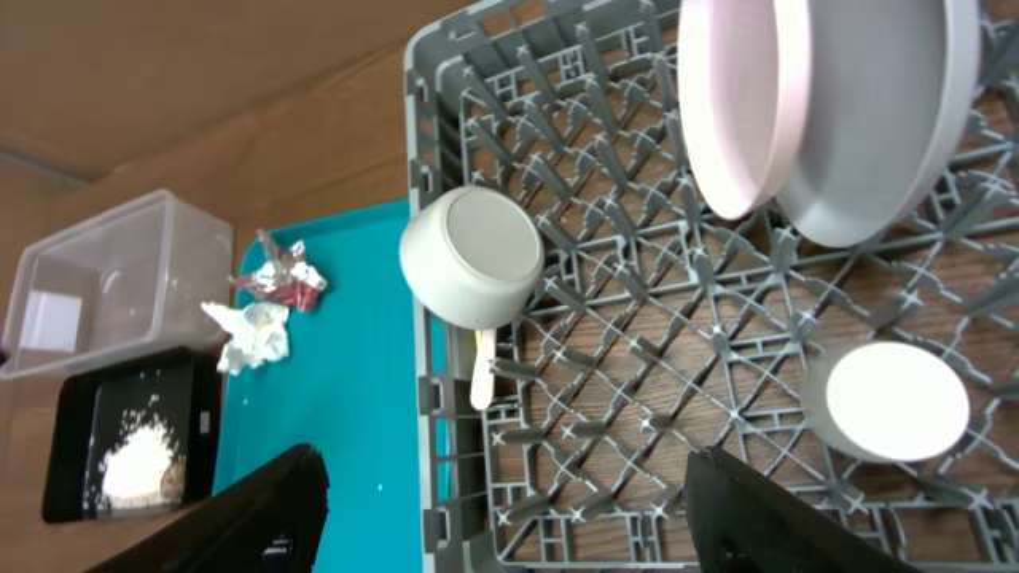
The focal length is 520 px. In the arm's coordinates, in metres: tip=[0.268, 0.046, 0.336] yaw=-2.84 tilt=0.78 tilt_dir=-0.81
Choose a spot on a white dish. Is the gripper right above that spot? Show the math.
White dish: at (744, 37)
Spot straight below the gripper: (680, 431)
Gap right in the picture ≈ 0.069 m
Gap up in the picture ≈ 0.258 m
Picture right, in the arm's axes = (cos(yaw), sin(yaw)) = (cos(-2.84), sin(-2.84)) = (-0.955, -0.297)
Picture up, in the arm's axes = (-sin(yaw), cos(yaw)) = (0.297, -0.955)
Move = gap right × picture right + gap up × picture up = 0.069 × (-0.955, -0.297) + 0.258 × (0.297, -0.955) = (0.011, -0.267) m
New position = tip + move = (0.268, 0.046) + (0.011, -0.267) = (0.279, -0.221) m
Length of the move = √(0.011² + (-0.267)²) = 0.267 m
Lined up (within 0.02 m)? 0.267 ≥ 0.02, so no
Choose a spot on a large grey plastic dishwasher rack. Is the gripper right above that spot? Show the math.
Large grey plastic dishwasher rack: at (688, 307)
Spot straight below the gripper: (680, 431)
Gap right in the picture ≈ 0.013 m
Gap up in the picture ≈ 0.095 m
Picture right, in the arm's axes = (cos(yaw), sin(yaw)) = (cos(-2.84), sin(-2.84)) = (-0.955, -0.297)
Picture up, in the arm's axes = (-sin(yaw), cos(yaw)) = (0.297, -0.955)
Move = gap right × picture right + gap up × picture up = 0.013 × (-0.955, -0.297) + 0.095 × (0.297, -0.955) = (0.016, -0.095) m
New position = tip + move = (0.268, 0.046) + (0.016, -0.095) = (0.284, -0.049) m
Length of the move = √(0.016² + (-0.095)²) = 0.096 m
Lined up (within 0.02 m)? 0.096 ≥ 0.02, so no
